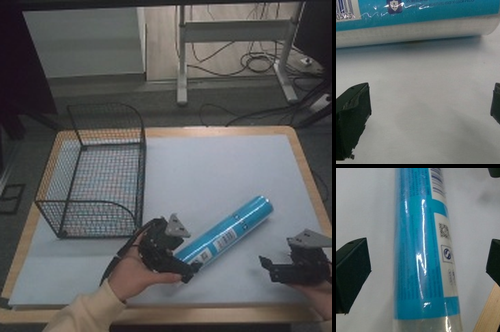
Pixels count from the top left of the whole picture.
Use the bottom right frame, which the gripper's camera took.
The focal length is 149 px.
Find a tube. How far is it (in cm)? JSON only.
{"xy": [421, 253], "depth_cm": 12.5}
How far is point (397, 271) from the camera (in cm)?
13.2
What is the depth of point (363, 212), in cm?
19.5
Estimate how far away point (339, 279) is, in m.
0.07
